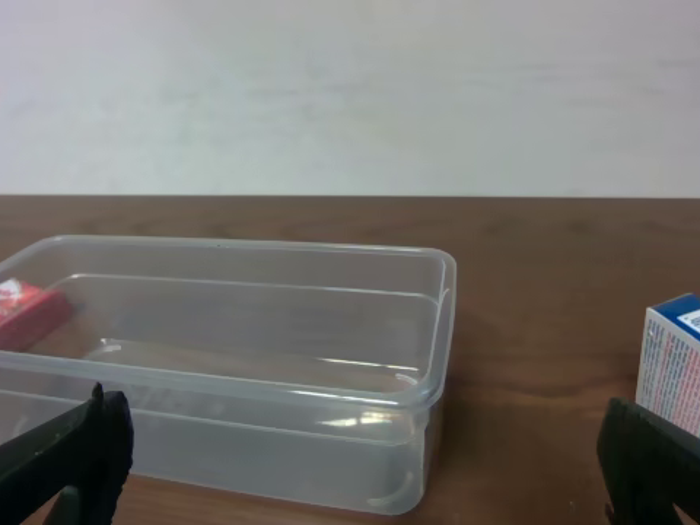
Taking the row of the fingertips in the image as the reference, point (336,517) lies below it.
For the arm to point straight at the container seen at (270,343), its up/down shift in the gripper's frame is 5.3 inches down.
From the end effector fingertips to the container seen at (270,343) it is 10.8 inches.
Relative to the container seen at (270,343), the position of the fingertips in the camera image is lower.
